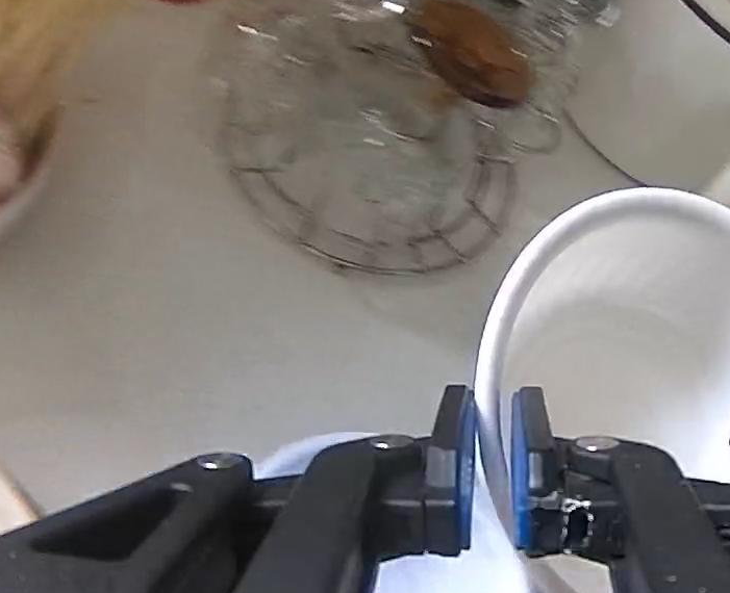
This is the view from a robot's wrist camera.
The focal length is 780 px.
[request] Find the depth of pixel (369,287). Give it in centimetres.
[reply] roughly 39.4 cm
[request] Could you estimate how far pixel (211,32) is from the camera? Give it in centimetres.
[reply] roughly 44.9 cm
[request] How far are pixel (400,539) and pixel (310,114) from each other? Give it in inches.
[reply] roughly 10.1 in
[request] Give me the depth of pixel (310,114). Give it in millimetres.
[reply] roughly 333 mm
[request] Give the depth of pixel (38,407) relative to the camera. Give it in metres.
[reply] roughly 0.315 m
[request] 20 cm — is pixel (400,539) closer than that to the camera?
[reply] yes
